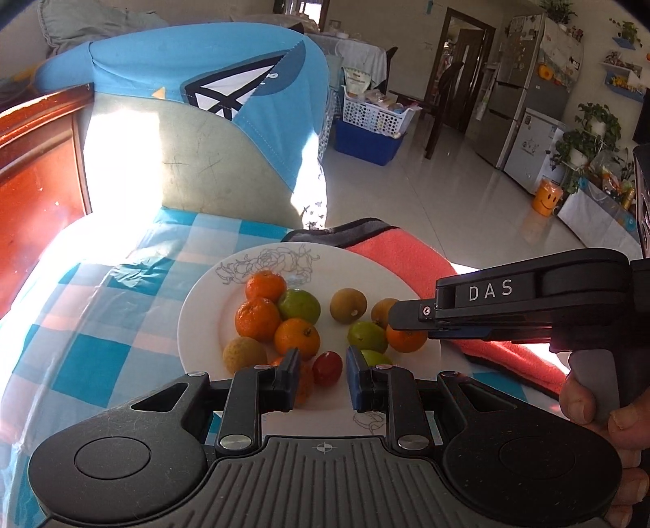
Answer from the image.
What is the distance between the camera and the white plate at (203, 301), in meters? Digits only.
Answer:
0.226
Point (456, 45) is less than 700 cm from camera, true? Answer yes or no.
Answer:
Yes
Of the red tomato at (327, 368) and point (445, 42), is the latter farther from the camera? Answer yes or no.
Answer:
Yes
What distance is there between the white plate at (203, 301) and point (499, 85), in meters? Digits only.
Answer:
3.482
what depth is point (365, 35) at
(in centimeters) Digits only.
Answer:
317.2
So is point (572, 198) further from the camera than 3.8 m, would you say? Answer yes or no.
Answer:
No
